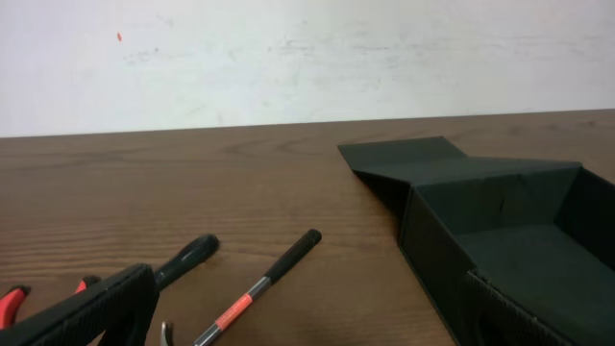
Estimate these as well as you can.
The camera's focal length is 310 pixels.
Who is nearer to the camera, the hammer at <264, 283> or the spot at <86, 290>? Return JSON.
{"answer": "spot at <86, 290>"}
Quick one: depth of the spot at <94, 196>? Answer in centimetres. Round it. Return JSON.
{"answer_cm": 41}
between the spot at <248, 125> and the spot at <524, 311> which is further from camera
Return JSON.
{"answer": "spot at <248, 125>"}
